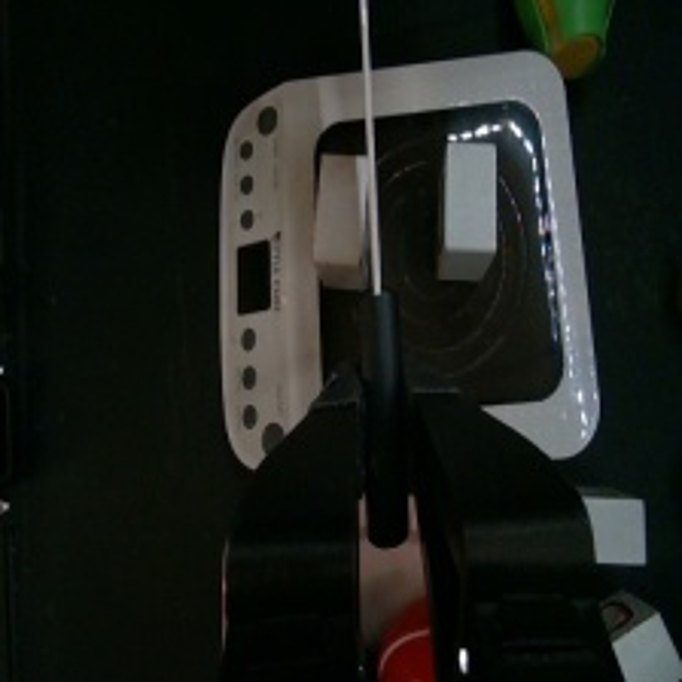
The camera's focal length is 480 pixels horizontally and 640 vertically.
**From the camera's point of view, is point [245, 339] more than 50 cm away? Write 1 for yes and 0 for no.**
0

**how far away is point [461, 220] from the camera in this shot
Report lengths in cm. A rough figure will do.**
roughly 19 cm

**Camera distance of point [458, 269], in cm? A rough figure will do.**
roughly 21 cm

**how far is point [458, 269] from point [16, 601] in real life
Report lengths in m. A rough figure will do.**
roughly 0.26 m

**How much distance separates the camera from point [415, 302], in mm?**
roughly 224 mm

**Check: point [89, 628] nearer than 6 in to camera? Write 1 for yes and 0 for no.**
0

